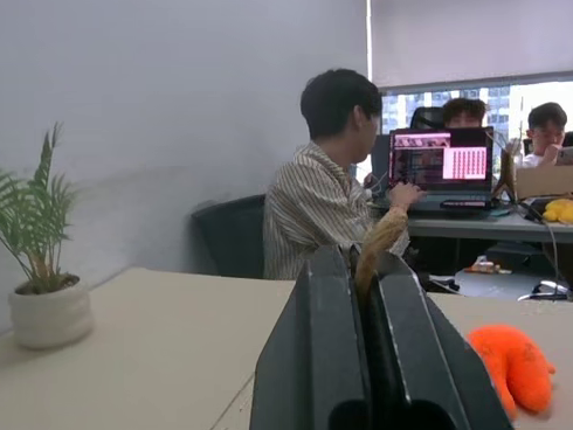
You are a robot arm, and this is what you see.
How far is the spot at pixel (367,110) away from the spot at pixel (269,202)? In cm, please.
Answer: 31.1 cm.
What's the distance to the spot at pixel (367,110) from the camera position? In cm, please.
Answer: 106.7 cm.
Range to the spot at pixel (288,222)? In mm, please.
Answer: 1041 mm.
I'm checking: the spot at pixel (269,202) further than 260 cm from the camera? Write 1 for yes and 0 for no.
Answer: 0
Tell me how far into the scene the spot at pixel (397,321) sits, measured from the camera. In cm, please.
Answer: 6.8 cm.
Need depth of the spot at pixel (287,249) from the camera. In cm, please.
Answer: 105.8 cm.
